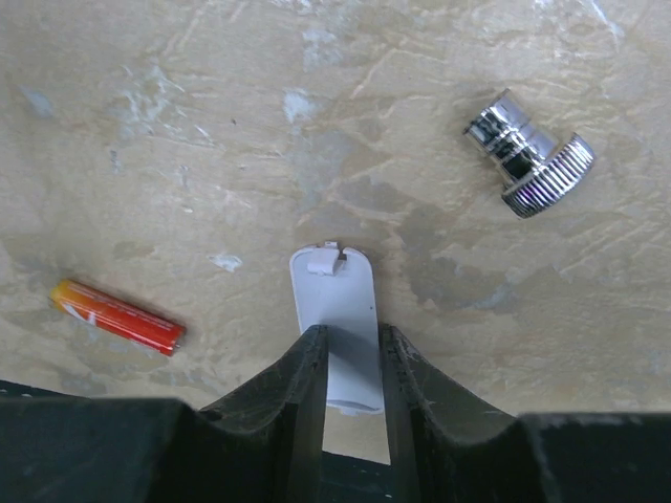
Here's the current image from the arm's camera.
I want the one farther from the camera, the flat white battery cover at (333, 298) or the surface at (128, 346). the surface at (128, 346)
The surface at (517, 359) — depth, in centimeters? 14.9 cm
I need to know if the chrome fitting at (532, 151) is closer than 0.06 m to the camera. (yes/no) no
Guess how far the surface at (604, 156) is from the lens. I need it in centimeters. 12.1 cm
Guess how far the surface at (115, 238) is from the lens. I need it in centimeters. 15.0 cm
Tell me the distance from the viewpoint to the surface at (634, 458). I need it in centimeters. 3.0 cm
